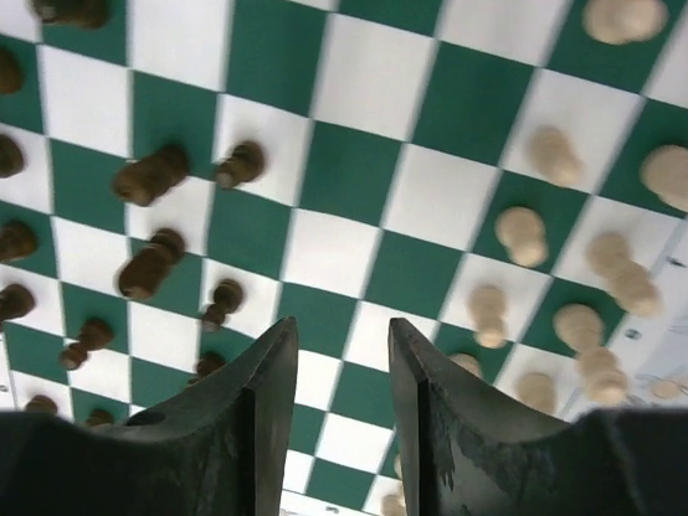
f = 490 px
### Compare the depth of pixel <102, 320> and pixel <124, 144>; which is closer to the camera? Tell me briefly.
The nearer to the camera, of pixel <102, 320> and pixel <124, 144>, is pixel <124, 144>.

